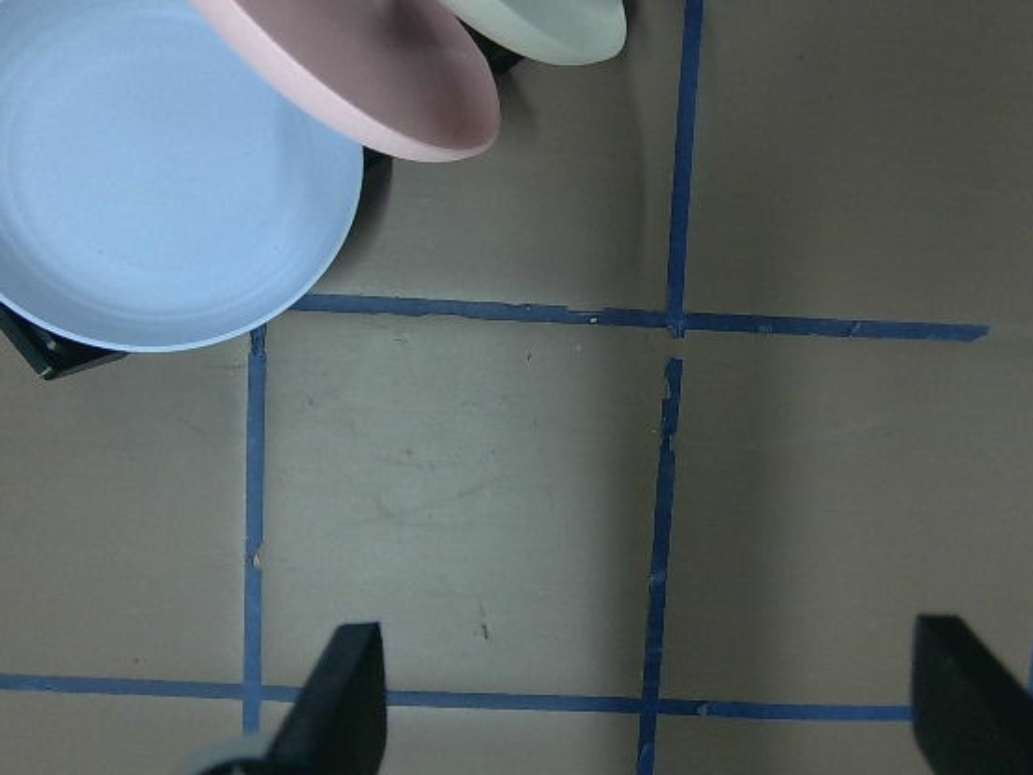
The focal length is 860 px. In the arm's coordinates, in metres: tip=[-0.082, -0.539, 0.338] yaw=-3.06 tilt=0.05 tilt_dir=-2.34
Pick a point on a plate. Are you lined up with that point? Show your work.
Plate: pixel (161, 202)
Spot straight below the gripper: (575, 382)
Gap right in the picture ≈ -0.224 m
Gap up in the picture ≈ 0.108 m
Picture right, in the arm's axes = (cos(yaw), sin(yaw)) = (cos(-3.06), sin(-3.06)) = (-0.997, -0.082)
Picture up, in the arm's axes = (-sin(yaw), cos(yaw)) = (0.082, -0.997)
Move = gap right × picture right + gap up × picture up = -0.224 × (-0.997, -0.082) + 0.108 × (0.082, -0.997) = (0.232, -0.089) m
New position = tip + move = (-0.082, -0.539) + (0.232, -0.089) = (0.150, -0.628) m
Distance to move = √(0.232² + (-0.089)²) = 0.248 m
Lined up (within 0.02 m)? 0.248 ≥ 0.02, so no
